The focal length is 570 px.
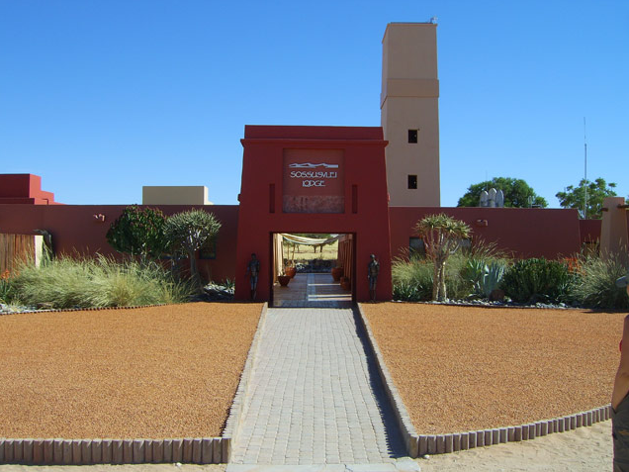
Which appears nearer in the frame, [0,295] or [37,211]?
[0,295]

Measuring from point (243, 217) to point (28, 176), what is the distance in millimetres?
15134

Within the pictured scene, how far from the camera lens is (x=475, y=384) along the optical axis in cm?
798

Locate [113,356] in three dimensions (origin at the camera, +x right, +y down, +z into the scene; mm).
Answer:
(-3262, 1955, 9283)

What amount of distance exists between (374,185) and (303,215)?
2328mm

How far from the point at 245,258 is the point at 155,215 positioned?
329cm

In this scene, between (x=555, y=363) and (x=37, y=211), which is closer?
(x=555, y=363)

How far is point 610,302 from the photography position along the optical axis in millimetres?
15314

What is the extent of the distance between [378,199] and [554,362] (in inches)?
343

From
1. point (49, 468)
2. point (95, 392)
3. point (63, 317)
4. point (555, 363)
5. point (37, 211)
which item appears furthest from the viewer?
point (37, 211)

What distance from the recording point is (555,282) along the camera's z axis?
16673mm

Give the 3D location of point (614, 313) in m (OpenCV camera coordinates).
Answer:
(7.67, 1.97, 14.64)

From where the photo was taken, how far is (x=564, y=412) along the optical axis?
22.7ft

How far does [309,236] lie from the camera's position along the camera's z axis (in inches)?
2382

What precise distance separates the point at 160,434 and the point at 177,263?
43.4 feet

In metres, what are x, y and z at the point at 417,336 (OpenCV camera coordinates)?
(2.02, 1.98, 11.22)

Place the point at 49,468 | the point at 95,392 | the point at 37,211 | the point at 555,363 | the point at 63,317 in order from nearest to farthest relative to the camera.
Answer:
the point at 49,468, the point at 95,392, the point at 555,363, the point at 63,317, the point at 37,211

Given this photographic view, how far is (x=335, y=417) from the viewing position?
287 inches

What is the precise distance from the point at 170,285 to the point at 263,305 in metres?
3.12

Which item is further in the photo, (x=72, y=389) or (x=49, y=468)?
(x=72, y=389)

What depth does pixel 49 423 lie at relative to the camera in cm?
626

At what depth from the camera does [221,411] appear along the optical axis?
6.78m

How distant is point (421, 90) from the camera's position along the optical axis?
91.3 ft
